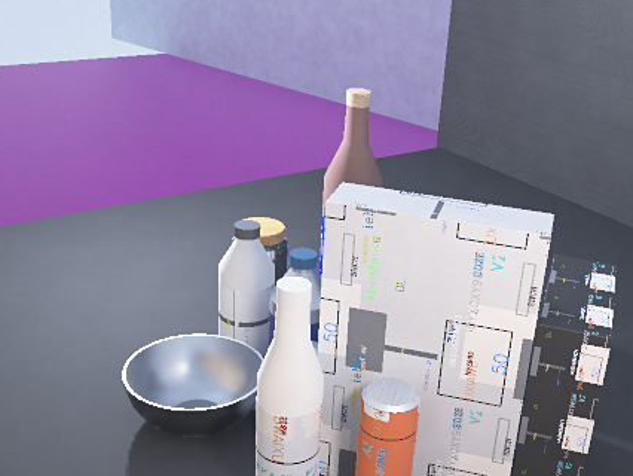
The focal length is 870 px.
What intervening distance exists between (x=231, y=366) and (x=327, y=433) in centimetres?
18.3

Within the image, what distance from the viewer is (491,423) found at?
79.0 cm

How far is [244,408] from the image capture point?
0.890 meters

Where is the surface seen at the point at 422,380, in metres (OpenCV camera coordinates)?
(0.098, 0.131, 0.794)

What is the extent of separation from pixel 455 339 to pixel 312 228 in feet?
2.307

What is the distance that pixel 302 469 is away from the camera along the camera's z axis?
0.791m

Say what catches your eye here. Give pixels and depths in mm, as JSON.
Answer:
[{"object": "box", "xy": [563, 390], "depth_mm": 757}, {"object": "can", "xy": [385, 449], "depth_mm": 766}, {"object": "bowl", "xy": [193, 383], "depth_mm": 991}]

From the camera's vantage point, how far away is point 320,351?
816 mm

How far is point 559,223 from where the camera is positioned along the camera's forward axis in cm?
152.3

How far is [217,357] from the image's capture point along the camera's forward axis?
39.22 inches

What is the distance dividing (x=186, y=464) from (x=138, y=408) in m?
0.074

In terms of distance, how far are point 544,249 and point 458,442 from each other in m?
0.214

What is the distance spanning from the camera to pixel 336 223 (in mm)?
761

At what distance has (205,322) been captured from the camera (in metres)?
1.147

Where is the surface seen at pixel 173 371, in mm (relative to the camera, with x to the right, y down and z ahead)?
(-161, 150, 988)
